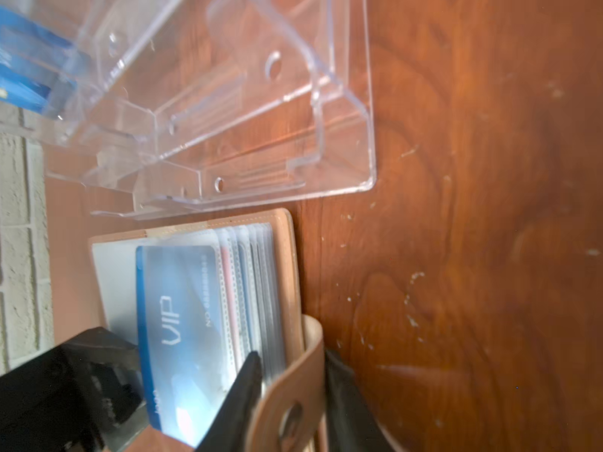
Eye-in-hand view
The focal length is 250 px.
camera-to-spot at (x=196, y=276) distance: 102 mm
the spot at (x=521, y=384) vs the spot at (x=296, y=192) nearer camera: the spot at (x=521, y=384)
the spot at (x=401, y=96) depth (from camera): 75 mm
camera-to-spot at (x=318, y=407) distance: 85 mm
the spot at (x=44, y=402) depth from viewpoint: 142 mm
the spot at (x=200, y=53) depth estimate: 129 mm
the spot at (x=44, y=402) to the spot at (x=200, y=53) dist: 202 mm
